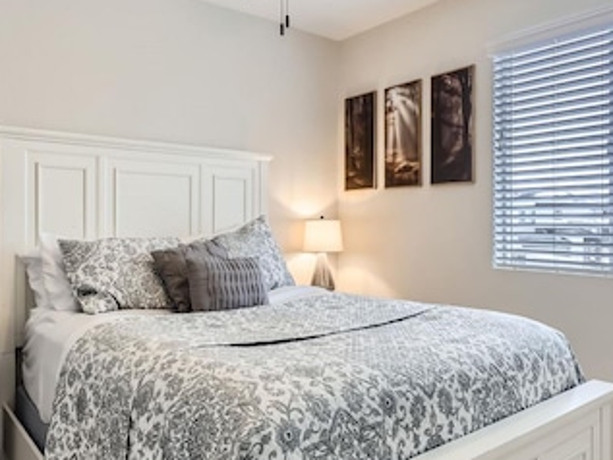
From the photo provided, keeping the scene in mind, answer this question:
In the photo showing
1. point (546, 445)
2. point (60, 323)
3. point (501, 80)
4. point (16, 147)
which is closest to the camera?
point (546, 445)

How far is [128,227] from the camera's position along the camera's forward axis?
2.90 metres

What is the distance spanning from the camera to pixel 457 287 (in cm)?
321

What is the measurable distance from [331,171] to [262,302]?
71.5 inches

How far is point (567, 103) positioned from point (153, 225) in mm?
2229

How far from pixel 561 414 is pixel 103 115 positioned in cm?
253

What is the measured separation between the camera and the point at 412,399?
1.37m

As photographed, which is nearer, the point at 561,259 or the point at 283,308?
the point at 283,308

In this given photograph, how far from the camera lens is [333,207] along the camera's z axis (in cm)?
405

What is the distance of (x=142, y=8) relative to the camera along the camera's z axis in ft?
9.99

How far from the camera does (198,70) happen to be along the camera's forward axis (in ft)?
10.7

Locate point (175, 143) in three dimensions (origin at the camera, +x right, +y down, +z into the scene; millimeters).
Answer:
(-756, -492, 3143)

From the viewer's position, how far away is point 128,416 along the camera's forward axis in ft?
4.52

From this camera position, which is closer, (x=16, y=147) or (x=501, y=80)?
(x=16, y=147)

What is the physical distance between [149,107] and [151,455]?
2.26m

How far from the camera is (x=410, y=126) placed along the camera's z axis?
3502mm

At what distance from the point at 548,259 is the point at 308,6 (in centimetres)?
204

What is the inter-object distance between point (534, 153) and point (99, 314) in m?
2.26

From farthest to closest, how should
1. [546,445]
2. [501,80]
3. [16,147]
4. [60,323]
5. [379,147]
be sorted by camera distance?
[379,147] → [501,80] → [16,147] → [60,323] → [546,445]

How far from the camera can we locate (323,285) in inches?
145

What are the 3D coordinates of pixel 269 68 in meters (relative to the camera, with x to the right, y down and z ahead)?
(-0.24, -1.06, 3.63)

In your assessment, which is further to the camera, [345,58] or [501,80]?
[345,58]

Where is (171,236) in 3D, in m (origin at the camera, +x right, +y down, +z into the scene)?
(-0.73, 0.04, 2.96)
